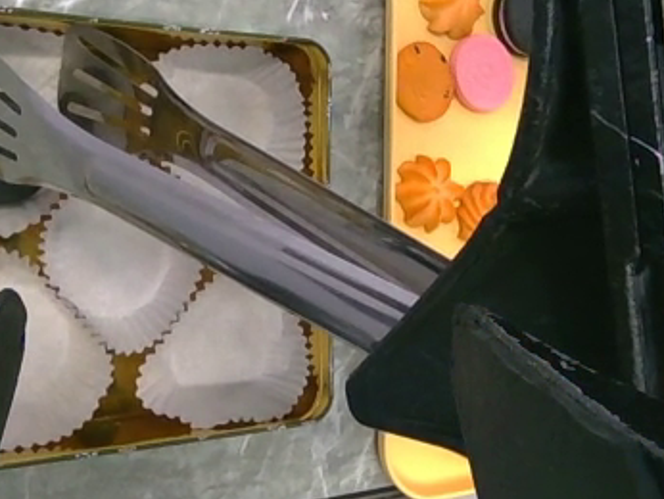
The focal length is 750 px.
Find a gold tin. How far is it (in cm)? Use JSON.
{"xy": [123, 425], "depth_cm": 31.4}
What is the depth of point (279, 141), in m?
0.357
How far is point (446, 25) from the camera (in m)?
0.421
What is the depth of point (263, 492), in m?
0.379
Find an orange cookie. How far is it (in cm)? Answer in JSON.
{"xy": [423, 83], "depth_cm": 41.2}
